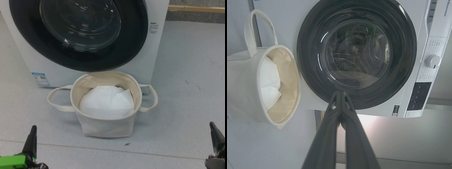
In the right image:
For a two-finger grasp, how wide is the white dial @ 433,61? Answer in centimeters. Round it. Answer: 5 centimeters
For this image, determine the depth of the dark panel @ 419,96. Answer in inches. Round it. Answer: 20 inches
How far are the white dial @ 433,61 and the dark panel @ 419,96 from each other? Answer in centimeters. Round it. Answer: 16 centimeters
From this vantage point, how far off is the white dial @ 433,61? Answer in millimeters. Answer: 440 millimeters
